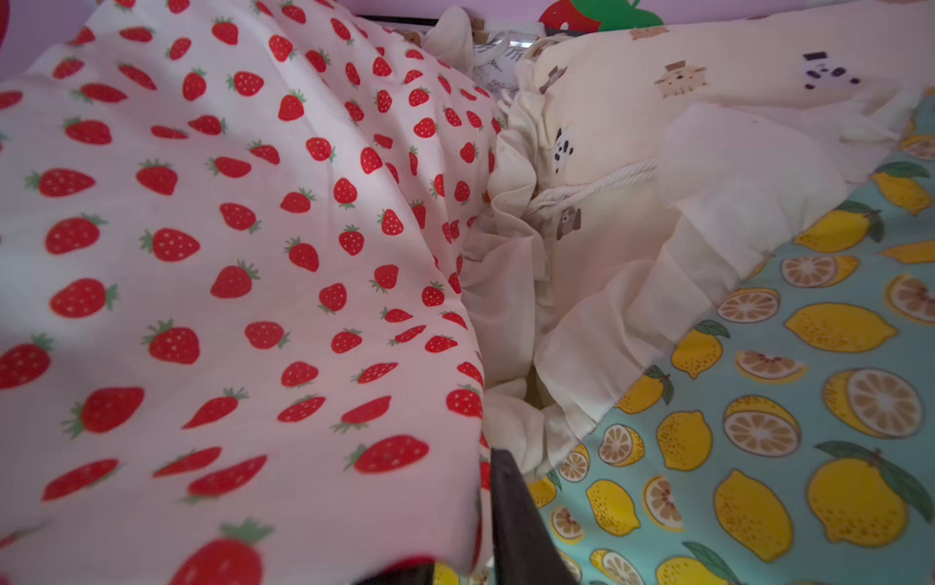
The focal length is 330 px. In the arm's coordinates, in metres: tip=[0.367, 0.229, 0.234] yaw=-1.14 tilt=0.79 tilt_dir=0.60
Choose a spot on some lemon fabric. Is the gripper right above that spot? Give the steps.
Lemon fabric: pixel (777, 484)
Going straight down, the gripper lands at: (463, 475)
Error right in the image: about 0.103 m
Error up in the image: about -0.006 m
Image right, in the arm's axes = (cos(yaw), sin(yaw)) = (cos(-1.14), sin(-1.14)) = (0.418, -0.909)
Image up, in the arm's axes = (-sin(yaw), cos(yaw)) = (0.909, 0.418)
Move = error right * image right + error up * image up = 0.103 * (0.418, -0.909) + (-0.006) * (0.909, 0.418) = (0.038, -0.096) m
Goal = tip + move = (0.367, 0.229) + (0.038, -0.096) = (0.405, 0.133) m
Length of the move = sqrt(0.038^2 + (-0.096)^2) = 0.103 m
Lined up (within 0.02 m)? 0.103 >= 0.02, so no
